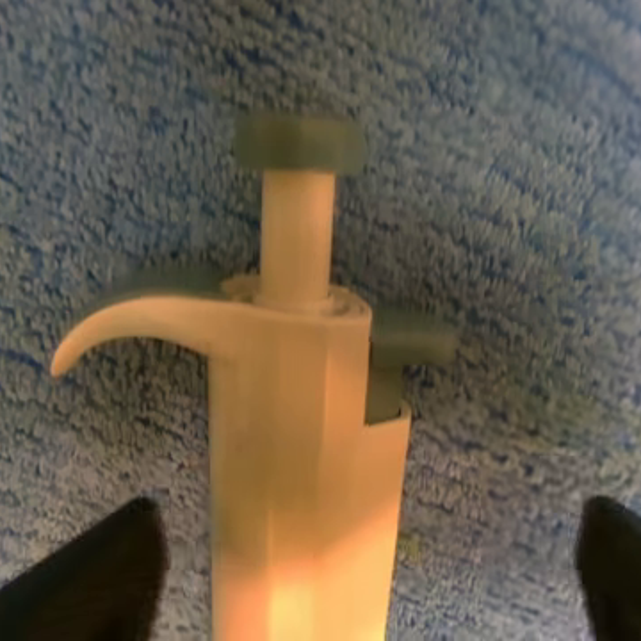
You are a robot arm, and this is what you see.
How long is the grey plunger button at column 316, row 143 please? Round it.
2 centimeters
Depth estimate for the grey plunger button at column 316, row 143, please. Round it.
9 centimeters
